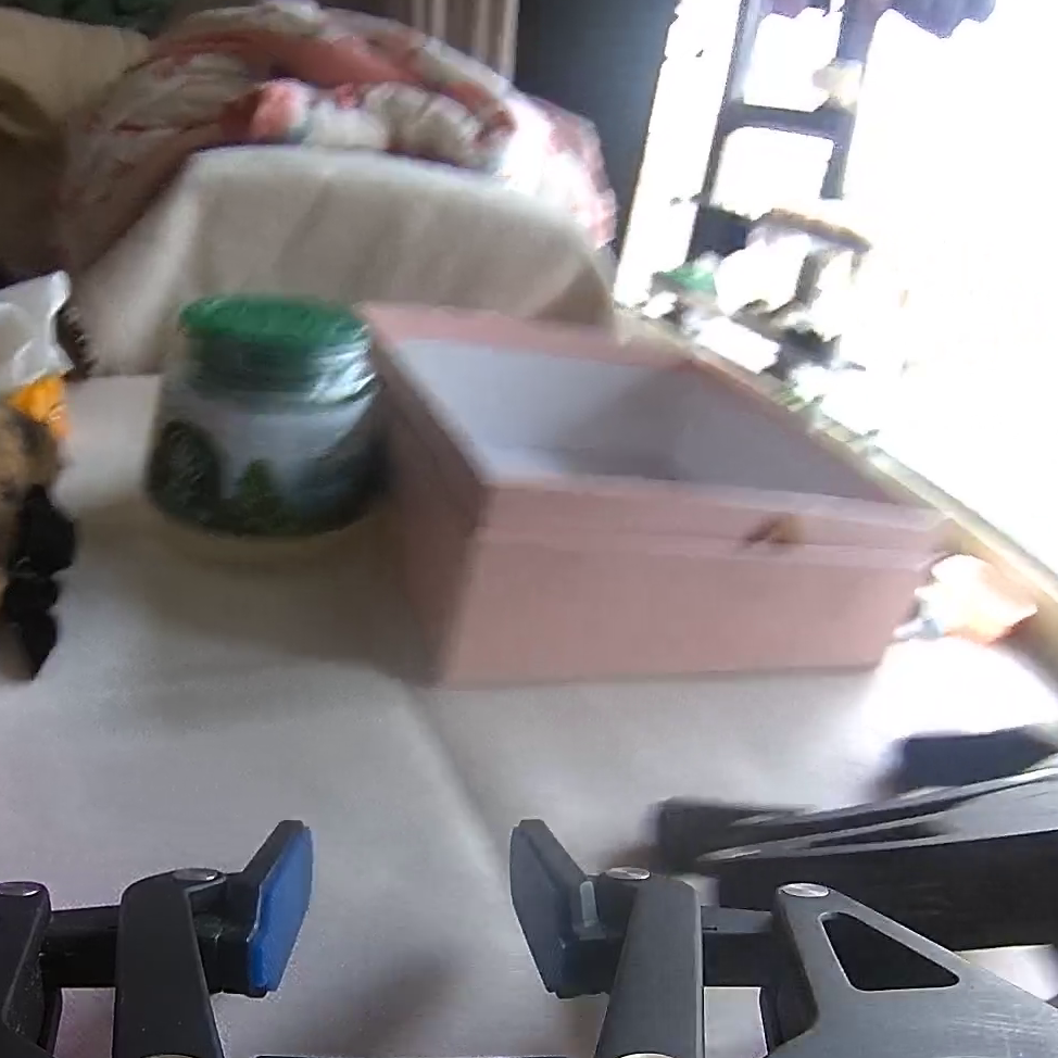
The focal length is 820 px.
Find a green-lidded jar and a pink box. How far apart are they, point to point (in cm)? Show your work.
Green-lidded jar: at (269, 442), depth: about 25.2 cm
Pink box: at (601, 511), depth: about 22.0 cm
Gap in the image plane: about 10.1 cm
Depth gap = 25.2 - 22.0 = 3.2 cm
Straight-line distance = sqrt(gap in the image plane^2 + depth gap^2) = sqrt(10.1^2 + 3.2^2) = 10.6 cm
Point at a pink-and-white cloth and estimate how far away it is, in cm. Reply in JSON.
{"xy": [317, 64], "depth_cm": 53.3}
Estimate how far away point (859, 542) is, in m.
0.255
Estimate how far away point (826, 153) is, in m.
2.099
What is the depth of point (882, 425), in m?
2.019
